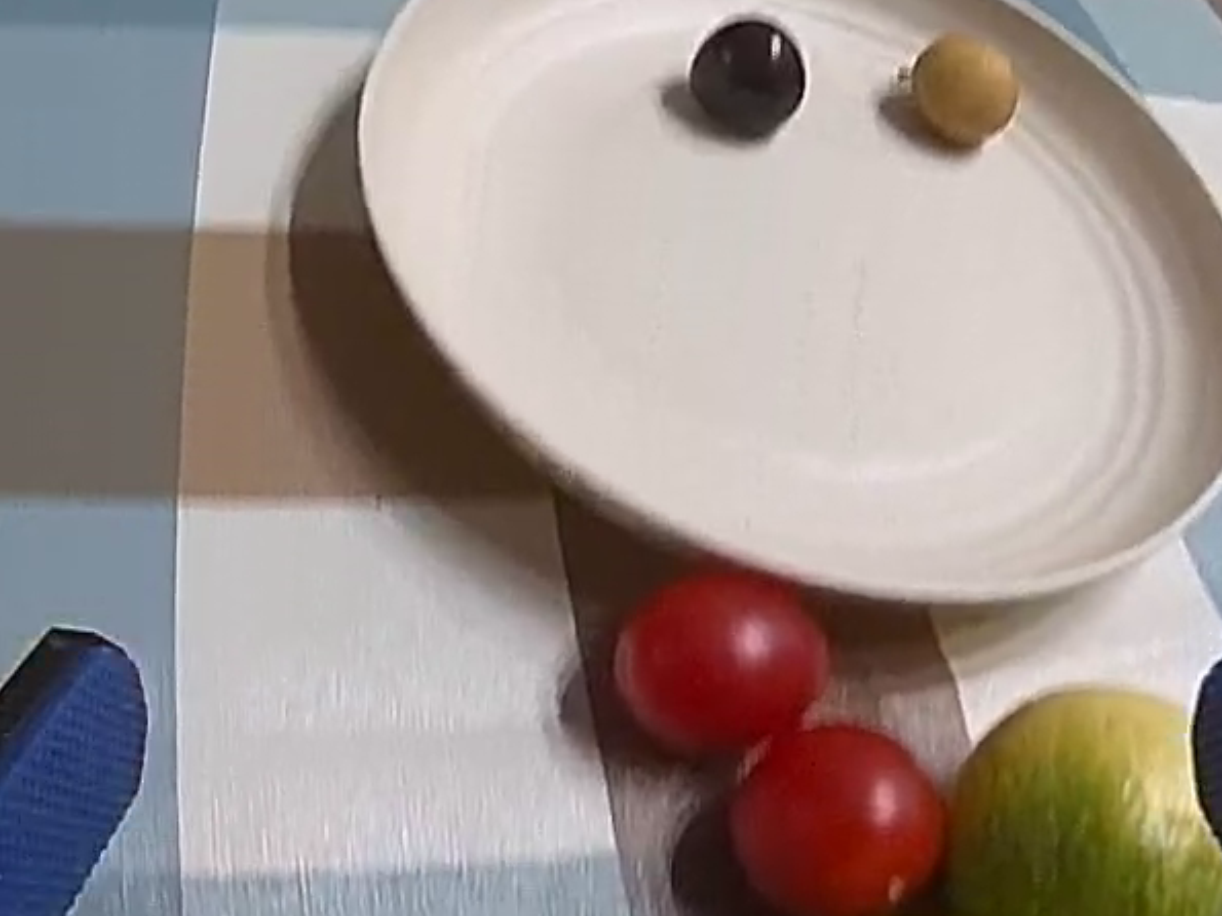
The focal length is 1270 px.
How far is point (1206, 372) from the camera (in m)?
0.299
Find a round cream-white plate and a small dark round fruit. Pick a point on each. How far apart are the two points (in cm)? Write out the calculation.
Round cream-white plate: at (1114, 307), depth ≈ 32.8 cm
Small dark round fruit: at (744, 74), depth ≈ 32.7 cm
Gap in the image plane ≈ 11.8 cm
Depth gap = 32.8 - 32.7 = 0.1 cm
Straight-line distance = √(gap in the image plane² + depth gap²) = √(11.8² + 0.1²) = 11.8 cm
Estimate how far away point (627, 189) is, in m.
0.315
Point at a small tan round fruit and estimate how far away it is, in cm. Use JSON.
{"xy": [960, 89], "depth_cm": 34.8}
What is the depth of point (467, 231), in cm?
29.2
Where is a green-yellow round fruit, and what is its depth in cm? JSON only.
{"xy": [1093, 851], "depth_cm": 17.4}
